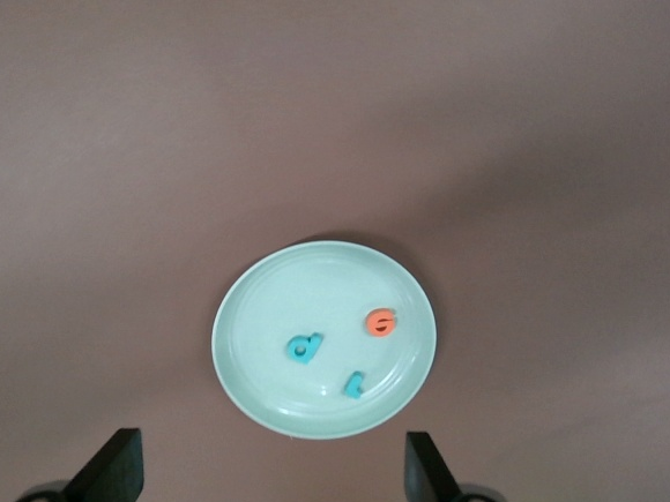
The round mint-green plate located at (x=319, y=287) is approximately 19.6 cm in width.
